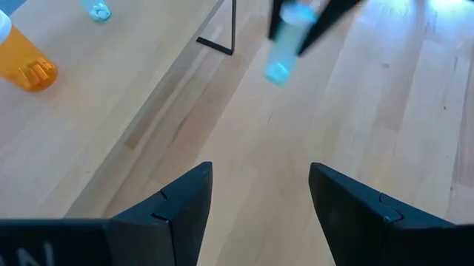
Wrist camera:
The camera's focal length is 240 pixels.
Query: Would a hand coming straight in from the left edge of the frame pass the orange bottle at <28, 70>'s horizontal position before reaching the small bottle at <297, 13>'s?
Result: yes
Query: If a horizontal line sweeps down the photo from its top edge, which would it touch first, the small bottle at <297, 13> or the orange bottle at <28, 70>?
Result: the small bottle
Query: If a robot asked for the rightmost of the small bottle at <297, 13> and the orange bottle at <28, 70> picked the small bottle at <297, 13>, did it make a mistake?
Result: no
